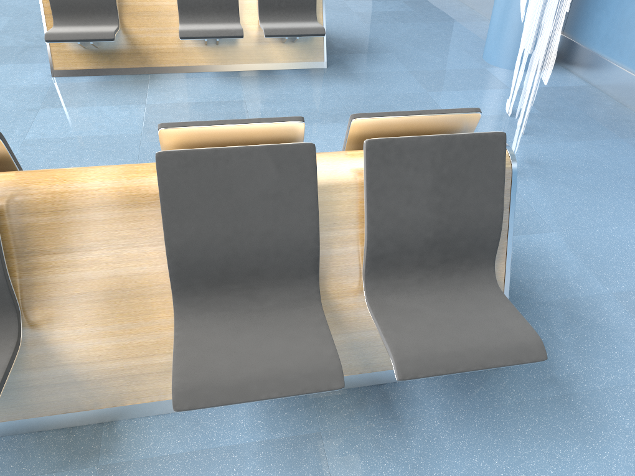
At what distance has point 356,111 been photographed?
4.14 metres

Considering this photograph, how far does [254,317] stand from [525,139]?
2.79 m

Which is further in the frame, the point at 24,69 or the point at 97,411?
the point at 24,69

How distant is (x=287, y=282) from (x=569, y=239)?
176 centimetres

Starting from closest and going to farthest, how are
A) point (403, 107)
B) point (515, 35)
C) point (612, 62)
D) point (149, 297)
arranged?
point (149, 297) → point (403, 107) → point (612, 62) → point (515, 35)

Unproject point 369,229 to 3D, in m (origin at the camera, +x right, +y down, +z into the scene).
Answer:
(0.17, -0.03, 1.84)

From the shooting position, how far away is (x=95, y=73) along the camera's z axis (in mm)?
4531

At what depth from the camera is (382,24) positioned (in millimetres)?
6044

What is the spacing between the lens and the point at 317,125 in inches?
154

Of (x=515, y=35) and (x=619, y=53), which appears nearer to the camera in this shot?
(x=619, y=53)

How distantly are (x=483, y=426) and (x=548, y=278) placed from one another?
975mm

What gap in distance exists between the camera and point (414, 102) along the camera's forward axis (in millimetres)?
4309

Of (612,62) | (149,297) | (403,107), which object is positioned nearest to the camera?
(149,297)

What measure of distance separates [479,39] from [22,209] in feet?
17.0

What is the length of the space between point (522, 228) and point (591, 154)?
1.16 meters

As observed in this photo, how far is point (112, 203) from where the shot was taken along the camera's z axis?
1.73 metres

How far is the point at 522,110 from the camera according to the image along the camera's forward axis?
3139mm

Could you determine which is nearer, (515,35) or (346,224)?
(346,224)

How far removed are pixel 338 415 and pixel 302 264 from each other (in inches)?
22.8

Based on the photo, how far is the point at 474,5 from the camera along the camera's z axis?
669 centimetres

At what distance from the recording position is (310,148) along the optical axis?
1735 mm

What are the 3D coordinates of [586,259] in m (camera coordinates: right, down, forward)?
(1.35, 0.11, 2.77)

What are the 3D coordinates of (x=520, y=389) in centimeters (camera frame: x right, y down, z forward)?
(77, 58, 210)
